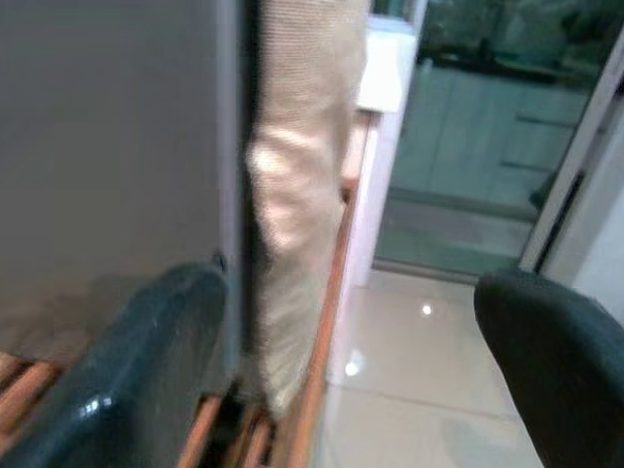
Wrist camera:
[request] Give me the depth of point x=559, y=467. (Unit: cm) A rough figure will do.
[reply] The camera is 7 centimeters from point x=559, y=467.
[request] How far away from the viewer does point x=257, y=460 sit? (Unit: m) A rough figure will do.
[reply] It's 0.29 meters away.
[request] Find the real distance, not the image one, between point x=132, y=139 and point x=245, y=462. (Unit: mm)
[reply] Just about 225 millimeters.
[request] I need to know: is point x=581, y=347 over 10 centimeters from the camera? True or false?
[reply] false
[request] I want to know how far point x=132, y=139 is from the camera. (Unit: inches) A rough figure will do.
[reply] It's 8 inches away.
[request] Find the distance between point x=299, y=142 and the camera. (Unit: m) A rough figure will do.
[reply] Maybe 0.20 meters.
